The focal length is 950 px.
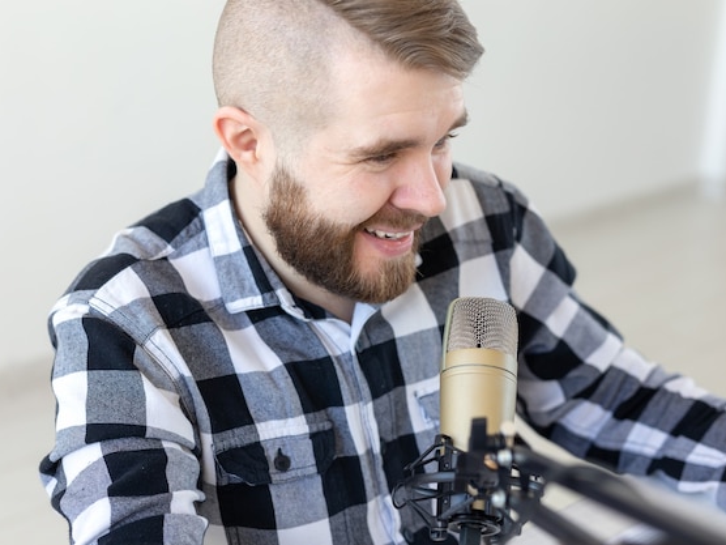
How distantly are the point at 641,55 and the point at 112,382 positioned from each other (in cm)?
330

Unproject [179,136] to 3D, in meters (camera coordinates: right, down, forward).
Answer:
(-0.52, -0.39, 2.71)

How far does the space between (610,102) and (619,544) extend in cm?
354

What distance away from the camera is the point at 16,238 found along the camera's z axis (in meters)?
2.54

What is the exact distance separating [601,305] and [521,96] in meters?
0.84

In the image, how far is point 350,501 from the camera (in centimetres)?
116

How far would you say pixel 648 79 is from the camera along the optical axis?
3900mm

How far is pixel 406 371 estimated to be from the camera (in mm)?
1240

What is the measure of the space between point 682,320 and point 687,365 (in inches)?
12.1

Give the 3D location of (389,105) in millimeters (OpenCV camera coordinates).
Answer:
(29, -181, 1029)

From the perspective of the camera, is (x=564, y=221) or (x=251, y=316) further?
(x=564, y=221)

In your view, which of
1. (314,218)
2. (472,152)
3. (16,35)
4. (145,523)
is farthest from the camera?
(472,152)

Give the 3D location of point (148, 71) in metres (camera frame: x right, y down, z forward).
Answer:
(-0.59, -0.55, 2.60)

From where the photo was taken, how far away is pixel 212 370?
1098mm

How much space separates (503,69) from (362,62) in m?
2.45

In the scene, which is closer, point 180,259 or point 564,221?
point 180,259

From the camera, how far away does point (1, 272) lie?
8.35 feet

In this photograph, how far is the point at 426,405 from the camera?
125 cm

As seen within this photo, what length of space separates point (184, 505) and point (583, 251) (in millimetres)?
2907

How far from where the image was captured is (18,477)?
234 cm

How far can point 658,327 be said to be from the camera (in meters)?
3.10

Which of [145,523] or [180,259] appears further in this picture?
[180,259]

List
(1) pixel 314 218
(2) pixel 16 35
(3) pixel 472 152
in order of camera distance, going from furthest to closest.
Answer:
(3) pixel 472 152, (2) pixel 16 35, (1) pixel 314 218
